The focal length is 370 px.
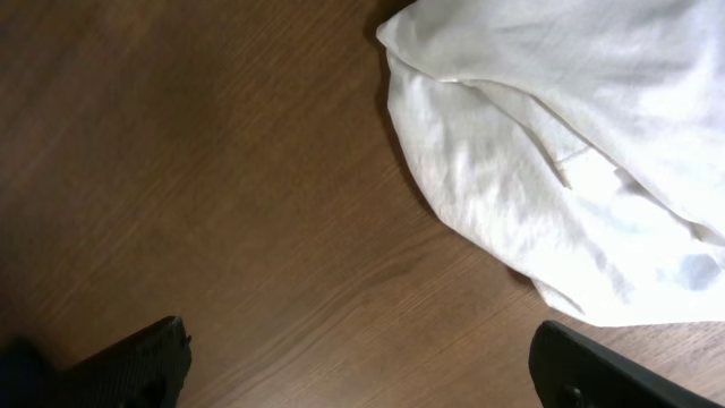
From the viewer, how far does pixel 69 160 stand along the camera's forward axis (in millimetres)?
310

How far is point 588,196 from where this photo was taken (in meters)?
0.232

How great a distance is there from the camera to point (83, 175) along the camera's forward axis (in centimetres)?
31.1

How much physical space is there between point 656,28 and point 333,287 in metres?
0.276

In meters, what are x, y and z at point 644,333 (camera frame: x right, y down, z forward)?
(0.225, 0.103, 0.287)

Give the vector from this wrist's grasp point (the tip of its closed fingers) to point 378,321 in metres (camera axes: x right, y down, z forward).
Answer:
(0.017, 0.064, 0.212)

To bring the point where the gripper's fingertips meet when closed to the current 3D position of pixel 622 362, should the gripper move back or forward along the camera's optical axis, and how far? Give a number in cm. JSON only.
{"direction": "back", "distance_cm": 2.5}

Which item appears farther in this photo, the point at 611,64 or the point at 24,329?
the point at 24,329

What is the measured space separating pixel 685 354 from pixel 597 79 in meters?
0.235

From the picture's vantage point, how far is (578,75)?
21.7cm

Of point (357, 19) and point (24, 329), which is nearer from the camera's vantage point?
point (357, 19)

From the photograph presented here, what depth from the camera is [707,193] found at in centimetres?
22.1

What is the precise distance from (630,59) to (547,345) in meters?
0.210

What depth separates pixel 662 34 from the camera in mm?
212

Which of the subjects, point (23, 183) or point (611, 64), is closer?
point (611, 64)

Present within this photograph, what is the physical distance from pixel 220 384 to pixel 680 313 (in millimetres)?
367

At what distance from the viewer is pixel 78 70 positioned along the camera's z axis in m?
0.295

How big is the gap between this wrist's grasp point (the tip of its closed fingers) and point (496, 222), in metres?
0.183

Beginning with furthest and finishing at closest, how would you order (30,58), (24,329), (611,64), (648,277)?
(24,329) → (30,58) → (648,277) → (611,64)

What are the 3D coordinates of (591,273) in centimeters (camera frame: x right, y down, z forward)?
(15.6, 4.8, 24.4)

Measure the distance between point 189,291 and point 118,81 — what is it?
184 mm

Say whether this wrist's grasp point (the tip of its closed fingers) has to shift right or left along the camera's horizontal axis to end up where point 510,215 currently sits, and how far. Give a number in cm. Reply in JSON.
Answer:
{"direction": "right", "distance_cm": 10.2}

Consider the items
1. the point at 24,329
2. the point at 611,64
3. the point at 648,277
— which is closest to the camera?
the point at 611,64

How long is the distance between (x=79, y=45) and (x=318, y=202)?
22.8 cm

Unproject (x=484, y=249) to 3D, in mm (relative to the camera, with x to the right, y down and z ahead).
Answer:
(98, 37, 287)

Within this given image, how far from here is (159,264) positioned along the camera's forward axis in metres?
0.319

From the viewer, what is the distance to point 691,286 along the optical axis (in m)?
0.239
